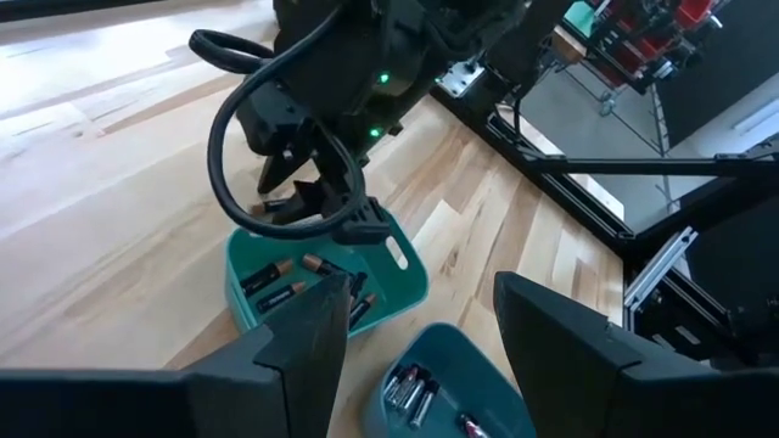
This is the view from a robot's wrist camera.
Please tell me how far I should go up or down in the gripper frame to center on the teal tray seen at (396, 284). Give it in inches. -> 4.8 down
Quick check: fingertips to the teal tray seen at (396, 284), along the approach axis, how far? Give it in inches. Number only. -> 8.9
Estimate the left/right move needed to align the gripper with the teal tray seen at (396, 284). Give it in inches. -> 0.3 left
